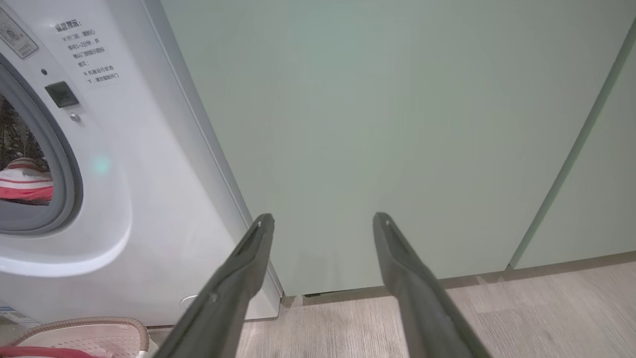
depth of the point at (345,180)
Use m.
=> 0.320 meters
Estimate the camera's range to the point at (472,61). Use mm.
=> 247 millimeters
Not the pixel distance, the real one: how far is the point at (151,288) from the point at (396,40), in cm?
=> 52.1 centimeters
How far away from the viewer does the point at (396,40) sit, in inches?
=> 9.2 inches
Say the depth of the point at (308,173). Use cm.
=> 31.1 centimeters
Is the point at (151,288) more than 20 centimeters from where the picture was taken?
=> Yes
